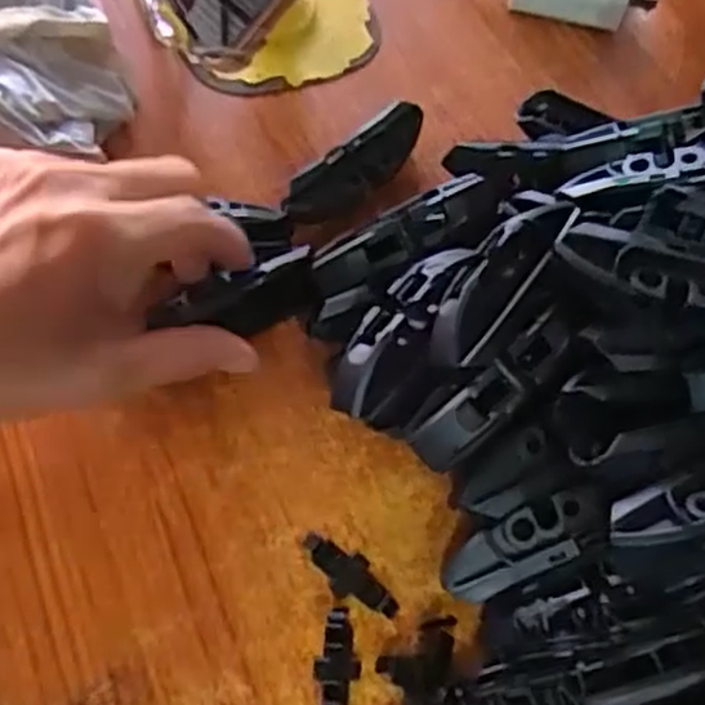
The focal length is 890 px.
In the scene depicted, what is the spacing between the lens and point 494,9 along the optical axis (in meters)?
0.413

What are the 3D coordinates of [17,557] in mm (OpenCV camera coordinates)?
(-104, 64, 280)

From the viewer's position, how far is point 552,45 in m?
0.412

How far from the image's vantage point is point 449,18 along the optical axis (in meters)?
0.407

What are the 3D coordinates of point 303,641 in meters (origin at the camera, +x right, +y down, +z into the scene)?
(-0.015, 0.088, 0.273)

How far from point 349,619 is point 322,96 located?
220 millimetres

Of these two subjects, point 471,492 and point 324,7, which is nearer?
point 471,492

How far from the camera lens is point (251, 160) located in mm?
361

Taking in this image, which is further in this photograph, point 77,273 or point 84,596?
point 84,596

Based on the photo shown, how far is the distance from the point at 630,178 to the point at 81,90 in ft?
0.694

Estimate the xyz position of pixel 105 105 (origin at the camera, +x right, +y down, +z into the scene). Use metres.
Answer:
(-0.098, -0.098, 0.354)

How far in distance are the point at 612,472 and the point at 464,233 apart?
9.9 cm

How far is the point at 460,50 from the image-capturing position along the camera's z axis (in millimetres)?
398

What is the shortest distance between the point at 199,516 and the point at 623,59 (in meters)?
0.293

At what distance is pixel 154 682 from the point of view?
0.264m

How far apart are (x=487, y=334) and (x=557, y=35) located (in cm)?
21.0

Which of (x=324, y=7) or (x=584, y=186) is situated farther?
(x=324, y=7)

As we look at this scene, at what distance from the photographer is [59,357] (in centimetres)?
25.5

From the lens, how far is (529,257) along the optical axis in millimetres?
281

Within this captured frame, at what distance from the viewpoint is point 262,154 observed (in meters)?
0.364

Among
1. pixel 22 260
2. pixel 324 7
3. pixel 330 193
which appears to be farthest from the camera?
pixel 324 7

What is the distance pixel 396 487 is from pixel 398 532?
1.5 cm

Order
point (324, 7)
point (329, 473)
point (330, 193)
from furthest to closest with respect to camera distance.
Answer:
point (324, 7) → point (330, 193) → point (329, 473)
